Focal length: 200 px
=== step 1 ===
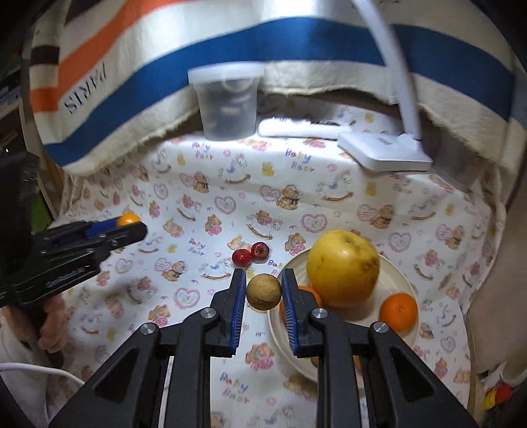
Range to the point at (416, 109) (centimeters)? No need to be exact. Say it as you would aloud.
Seventeen centimetres

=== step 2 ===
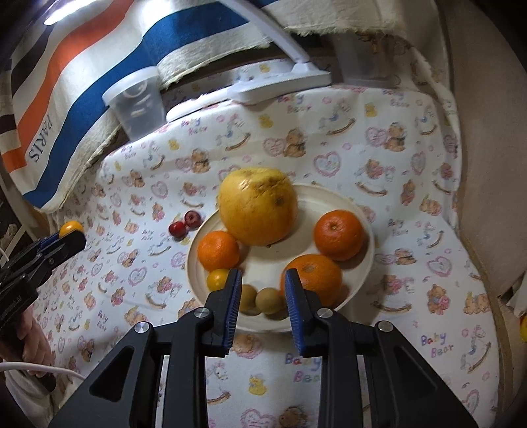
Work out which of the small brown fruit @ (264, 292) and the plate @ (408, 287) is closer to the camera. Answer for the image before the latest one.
The small brown fruit

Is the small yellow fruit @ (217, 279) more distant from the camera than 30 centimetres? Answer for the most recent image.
Nope

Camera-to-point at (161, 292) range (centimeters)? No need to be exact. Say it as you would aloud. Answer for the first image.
Twenty-four centimetres

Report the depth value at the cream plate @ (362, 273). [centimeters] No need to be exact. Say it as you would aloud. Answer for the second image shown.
Fifteen centimetres

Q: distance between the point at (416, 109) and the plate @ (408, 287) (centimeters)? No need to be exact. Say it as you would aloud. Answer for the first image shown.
Twenty-three centimetres

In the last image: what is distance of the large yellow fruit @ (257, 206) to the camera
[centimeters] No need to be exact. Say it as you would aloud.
Eighteen centimetres

